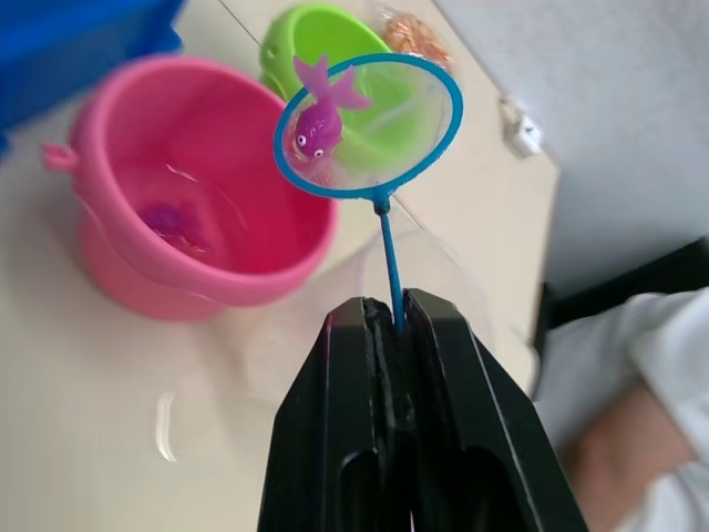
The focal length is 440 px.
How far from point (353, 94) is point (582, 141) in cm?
61.6

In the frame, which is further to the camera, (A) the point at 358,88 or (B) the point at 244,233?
(B) the point at 244,233

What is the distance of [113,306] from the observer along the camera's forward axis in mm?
219

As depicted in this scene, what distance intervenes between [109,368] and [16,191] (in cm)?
9.7

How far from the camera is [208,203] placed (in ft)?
0.842

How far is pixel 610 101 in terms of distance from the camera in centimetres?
61.7

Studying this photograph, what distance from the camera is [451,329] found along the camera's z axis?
71mm

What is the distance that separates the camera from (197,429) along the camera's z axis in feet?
0.733

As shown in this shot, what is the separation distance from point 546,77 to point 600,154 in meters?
0.156

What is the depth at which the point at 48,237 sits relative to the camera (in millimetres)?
210

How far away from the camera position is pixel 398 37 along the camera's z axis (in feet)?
1.551

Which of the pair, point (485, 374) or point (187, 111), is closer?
point (485, 374)

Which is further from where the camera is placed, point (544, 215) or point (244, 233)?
point (544, 215)

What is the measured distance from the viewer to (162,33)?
25.5cm

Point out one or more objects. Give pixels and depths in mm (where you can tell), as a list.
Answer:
- net [368,124]
- pink fish [318,116]: 178 mm

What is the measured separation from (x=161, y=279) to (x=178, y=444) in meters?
0.099

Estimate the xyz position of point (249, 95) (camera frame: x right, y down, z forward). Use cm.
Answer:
(-5.2, -8.3, 21.5)

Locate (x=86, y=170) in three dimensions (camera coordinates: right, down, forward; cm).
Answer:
(-9.8, -3.4, 15.7)
